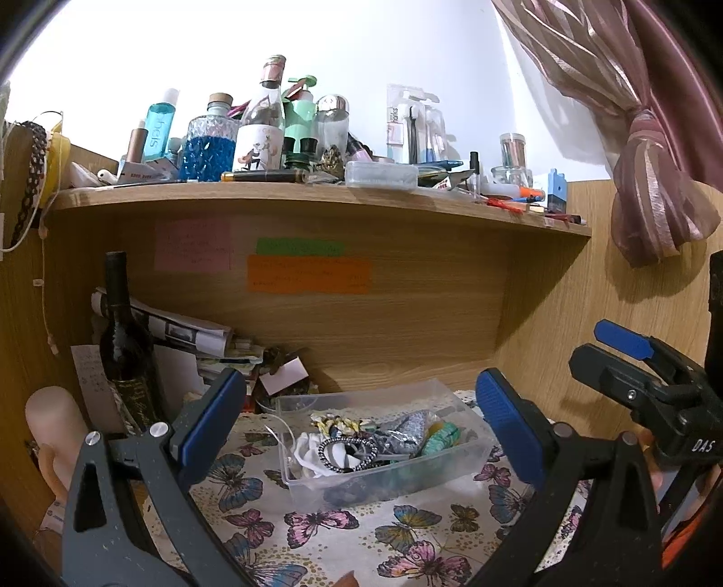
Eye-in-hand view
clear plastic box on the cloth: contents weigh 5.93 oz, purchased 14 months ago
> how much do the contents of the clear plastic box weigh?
5.93 oz
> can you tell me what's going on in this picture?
a gripper with blue pads is reaching towards a clear plastic box of hair ties and trinkets on a butterfly-print cloth, under a wooden shelf crowded with bottles and toiletries.
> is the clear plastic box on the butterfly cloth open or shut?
open
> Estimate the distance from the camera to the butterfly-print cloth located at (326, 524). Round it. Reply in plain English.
Roughly 22 cm.
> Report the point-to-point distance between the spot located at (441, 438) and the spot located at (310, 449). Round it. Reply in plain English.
roughly 16 cm
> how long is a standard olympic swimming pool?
50 metres
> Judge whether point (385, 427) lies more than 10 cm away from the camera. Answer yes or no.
Yes
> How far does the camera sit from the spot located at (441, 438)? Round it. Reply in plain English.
I'd estimate 29 cm.
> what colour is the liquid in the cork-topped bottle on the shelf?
bright blue
